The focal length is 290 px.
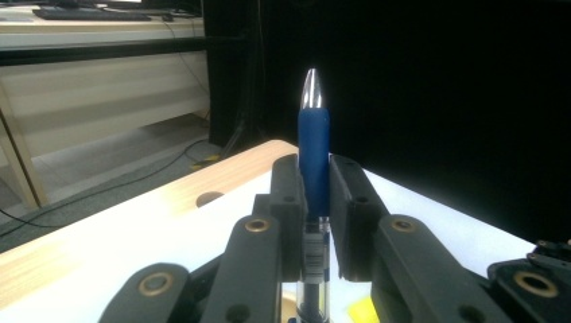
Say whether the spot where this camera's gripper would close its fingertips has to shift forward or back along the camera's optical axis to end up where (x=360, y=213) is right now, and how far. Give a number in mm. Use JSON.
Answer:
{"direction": "back", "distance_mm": 41}

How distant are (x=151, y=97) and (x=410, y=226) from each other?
163.2cm

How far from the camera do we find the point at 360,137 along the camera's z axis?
1.005 meters

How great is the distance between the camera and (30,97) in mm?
1098

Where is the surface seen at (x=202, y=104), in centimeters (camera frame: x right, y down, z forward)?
(-50.5, -35.0, 177.7)

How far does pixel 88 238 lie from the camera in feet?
1.202

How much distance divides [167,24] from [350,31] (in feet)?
3.154

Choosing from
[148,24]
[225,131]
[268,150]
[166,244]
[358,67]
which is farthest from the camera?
[225,131]

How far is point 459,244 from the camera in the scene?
403mm

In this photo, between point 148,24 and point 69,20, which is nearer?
point 69,20

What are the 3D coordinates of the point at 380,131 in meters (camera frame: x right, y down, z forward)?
(0.307, -0.099, 0.946)

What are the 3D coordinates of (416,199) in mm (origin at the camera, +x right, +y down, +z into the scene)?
(217, 63, 483)

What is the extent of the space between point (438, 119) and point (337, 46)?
1.302ft

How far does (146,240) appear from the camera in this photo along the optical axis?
1.169ft

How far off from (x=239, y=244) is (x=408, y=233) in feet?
0.125

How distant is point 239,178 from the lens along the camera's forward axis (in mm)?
518

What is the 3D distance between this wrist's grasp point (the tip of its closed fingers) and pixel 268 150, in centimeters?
50.8

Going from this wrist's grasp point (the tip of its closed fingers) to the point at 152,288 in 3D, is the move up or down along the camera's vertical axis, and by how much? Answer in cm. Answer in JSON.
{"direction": "down", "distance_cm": 1.6}

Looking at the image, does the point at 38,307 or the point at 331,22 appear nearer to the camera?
the point at 38,307

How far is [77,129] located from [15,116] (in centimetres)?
21.4

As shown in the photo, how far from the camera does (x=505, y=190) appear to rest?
2.515ft

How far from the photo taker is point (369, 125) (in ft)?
3.173

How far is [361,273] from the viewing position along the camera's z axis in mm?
78

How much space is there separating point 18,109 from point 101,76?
32.1 centimetres

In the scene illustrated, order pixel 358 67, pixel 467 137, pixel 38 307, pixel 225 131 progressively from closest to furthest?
pixel 38 307, pixel 467 137, pixel 358 67, pixel 225 131

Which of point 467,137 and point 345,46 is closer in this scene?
point 467,137

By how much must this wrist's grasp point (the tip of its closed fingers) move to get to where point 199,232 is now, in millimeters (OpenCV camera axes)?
(-118, 82, 257)
